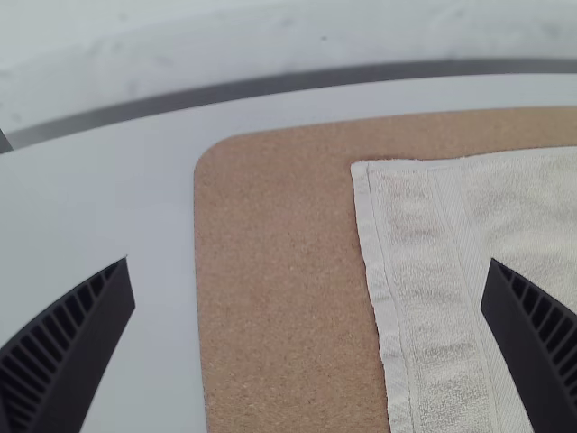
Measured from the camera, the spot at 193,367 is 300 millimetres away.
As the crow flies, the spot at 530,122 to the spot at 20,224 is 465 millimetres.
The spot at 152,217 and the spot at 418,113 sit about 237 millimetres from each other.
The spot at 418,113 sits deeper in the scene than the spot at 194,285, by 82 millimetres.
The camera sees the spot at 438,128 at a depth of 400 millimetres.
